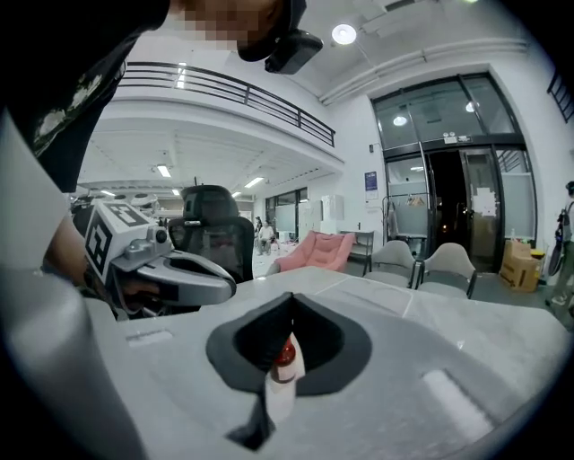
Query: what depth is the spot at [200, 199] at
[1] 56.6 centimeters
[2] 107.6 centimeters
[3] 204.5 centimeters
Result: [1] 56.6 centimeters
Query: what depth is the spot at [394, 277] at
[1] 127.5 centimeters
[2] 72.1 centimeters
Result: [1] 127.5 centimeters
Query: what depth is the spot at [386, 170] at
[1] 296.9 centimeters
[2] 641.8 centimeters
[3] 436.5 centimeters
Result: [1] 296.9 centimeters
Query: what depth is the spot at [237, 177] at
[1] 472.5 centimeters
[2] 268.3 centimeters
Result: [1] 472.5 centimeters
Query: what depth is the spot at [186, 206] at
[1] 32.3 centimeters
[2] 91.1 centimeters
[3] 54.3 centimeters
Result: [3] 54.3 centimeters
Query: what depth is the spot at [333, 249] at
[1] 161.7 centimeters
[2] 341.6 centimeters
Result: [1] 161.7 centimeters
